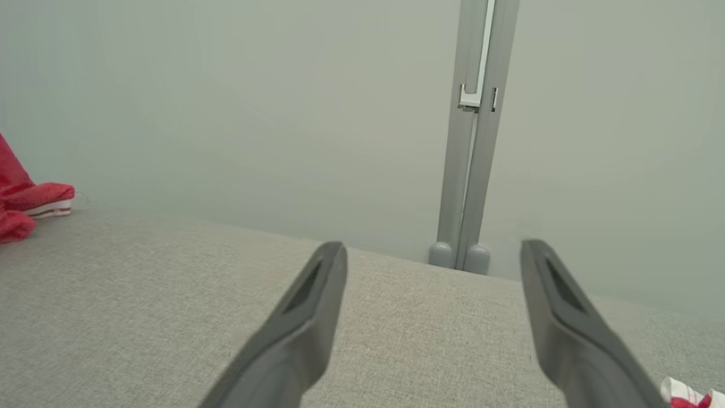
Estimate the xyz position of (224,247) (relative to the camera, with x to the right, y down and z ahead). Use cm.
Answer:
(-12.2, 3.9, 41.2)

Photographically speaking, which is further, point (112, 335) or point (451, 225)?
point (451, 225)

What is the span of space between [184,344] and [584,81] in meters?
0.51

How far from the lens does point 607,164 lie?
55.0cm

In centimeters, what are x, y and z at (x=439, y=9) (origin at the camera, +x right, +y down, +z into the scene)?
(9.5, -23.9, 54.1)

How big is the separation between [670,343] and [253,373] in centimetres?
35.4

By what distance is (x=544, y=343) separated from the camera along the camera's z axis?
0.273ft

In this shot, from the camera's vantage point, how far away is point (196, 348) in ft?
0.94

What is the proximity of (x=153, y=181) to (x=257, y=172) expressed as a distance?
0.20m

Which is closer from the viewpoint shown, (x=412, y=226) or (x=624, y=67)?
(x=624, y=67)

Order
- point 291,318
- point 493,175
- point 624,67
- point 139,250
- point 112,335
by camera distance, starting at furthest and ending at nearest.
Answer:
point 493,175, point 624,67, point 139,250, point 112,335, point 291,318

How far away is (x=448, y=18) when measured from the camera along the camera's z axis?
0.54 meters

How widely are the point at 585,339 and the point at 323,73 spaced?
58.7 cm

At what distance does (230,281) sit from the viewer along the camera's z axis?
14.09 inches

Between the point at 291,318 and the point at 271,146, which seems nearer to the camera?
the point at 291,318

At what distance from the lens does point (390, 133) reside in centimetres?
62.3

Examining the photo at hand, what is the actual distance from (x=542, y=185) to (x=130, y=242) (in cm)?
49.1

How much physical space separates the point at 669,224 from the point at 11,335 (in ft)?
2.26

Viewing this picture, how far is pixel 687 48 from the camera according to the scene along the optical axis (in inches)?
18.55

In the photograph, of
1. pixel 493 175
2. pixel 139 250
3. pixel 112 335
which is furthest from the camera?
pixel 493 175

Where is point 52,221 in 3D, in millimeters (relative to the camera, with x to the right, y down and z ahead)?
(-287, 17, 440)

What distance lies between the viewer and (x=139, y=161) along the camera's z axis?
0.77 m

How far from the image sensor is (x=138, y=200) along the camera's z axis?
31.99 inches
